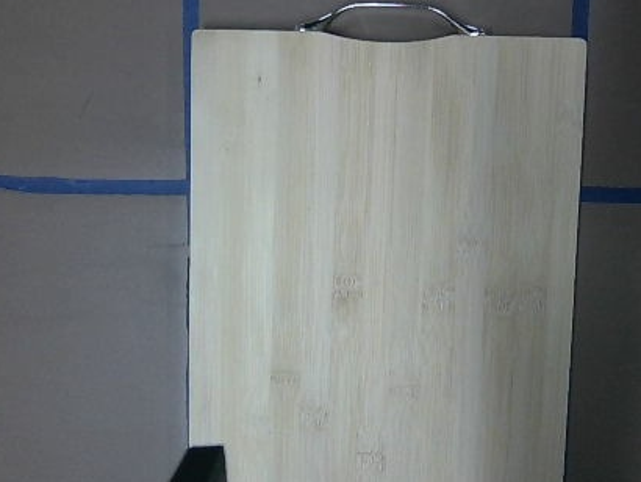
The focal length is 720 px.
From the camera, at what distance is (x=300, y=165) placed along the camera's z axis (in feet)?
1.491

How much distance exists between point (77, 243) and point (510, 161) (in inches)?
11.26

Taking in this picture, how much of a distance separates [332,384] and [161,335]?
0.388 ft

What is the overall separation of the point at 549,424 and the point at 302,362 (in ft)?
0.531

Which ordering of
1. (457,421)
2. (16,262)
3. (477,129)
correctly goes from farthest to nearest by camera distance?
(16,262)
(457,421)
(477,129)

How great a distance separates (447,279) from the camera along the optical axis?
0.450 meters

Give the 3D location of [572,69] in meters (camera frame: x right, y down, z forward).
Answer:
(0.152, -0.103, 0.420)

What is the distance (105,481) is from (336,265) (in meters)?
0.222

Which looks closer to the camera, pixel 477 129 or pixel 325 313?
pixel 477 129

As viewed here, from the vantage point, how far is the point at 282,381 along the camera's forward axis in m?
0.475

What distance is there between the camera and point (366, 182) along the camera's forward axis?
1.474 feet

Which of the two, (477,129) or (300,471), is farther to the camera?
(300,471)

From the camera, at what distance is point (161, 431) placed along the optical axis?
1.657 feet

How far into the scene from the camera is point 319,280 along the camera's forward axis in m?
0.462

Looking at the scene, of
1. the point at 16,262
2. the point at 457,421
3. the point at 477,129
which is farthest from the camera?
the point at 16,262

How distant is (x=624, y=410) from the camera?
1.491ft

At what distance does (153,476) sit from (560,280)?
30.1 cm

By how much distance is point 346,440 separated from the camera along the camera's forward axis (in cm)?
47.5

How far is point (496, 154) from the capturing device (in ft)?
1.427

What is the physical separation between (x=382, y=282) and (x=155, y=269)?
150mm

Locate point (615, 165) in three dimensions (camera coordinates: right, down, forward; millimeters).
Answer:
(182, -47, 432)

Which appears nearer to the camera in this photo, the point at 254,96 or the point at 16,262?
the point at 254,96

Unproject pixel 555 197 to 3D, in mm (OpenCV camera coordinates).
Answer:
(144, -26, 433)
